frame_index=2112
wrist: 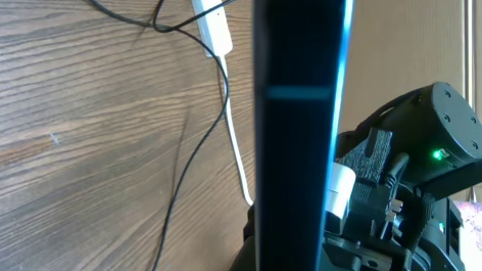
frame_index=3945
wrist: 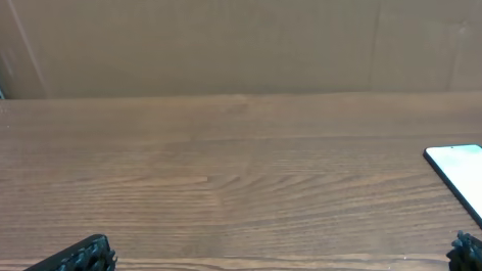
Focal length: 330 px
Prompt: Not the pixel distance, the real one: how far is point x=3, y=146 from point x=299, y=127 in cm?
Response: approx. 43.6 cm

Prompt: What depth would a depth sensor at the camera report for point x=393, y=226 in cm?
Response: approx. 31.3 cm

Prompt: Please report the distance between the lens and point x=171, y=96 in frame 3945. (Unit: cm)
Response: approx. 66.0 cm

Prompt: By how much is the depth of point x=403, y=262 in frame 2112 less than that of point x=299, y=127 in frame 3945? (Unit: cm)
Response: 31.5 cm

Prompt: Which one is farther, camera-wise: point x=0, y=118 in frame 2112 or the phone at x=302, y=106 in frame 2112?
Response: point x=0, y=118 in frame 2112

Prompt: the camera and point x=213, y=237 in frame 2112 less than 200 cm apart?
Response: yes

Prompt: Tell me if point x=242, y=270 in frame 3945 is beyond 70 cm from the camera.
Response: no

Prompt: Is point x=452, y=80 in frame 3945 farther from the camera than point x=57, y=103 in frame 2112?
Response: yes

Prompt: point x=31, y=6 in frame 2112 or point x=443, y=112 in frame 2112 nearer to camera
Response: point x=443, y=112 in frame 2112

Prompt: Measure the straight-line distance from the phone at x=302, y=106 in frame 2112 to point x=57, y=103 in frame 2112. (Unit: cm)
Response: approx. 41.3 cm

